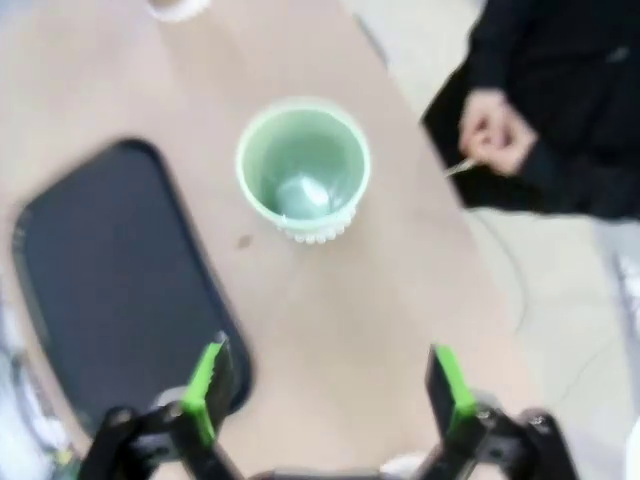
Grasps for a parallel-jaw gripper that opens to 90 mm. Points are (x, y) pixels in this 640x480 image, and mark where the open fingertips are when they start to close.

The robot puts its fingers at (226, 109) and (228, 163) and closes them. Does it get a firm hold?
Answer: No

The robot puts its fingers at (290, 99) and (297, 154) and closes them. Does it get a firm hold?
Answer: Yes

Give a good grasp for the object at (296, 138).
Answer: [[319, 185], [339, 255]]

